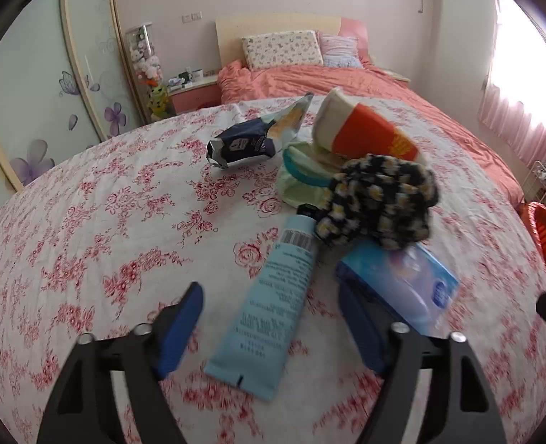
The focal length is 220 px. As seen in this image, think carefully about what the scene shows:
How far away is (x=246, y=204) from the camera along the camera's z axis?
0.17 metres

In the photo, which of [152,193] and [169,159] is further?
[169,159]

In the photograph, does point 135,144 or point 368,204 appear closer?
point 368,204

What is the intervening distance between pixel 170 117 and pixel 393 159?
84.57 inches

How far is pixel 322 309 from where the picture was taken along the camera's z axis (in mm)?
118

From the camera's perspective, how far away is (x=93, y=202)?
19.4cm

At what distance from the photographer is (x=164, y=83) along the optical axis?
1.58m

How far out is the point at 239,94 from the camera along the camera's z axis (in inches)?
43.53

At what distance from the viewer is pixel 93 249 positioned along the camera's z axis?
0.496 ft

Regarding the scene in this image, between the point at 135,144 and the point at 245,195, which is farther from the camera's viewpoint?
the point at 135,144

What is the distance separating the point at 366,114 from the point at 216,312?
152 millimetres

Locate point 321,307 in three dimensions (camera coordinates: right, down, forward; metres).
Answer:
(0.028, 0.049, 0.119)

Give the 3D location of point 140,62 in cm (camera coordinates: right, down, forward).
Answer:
(-112.4, -137.3, 125.6)

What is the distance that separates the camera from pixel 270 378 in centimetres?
8.9

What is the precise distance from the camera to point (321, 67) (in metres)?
1.51

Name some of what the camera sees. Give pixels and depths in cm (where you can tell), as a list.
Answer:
- orange slatted plastic basket [545, 237]
- pale blue squeeze tube [272, 309]: 10.6 cm
- blue plastic tissue pack [401, 280]: 10.3 cm

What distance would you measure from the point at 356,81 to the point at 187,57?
4.900 ft

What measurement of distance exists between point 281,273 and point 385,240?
60 mm
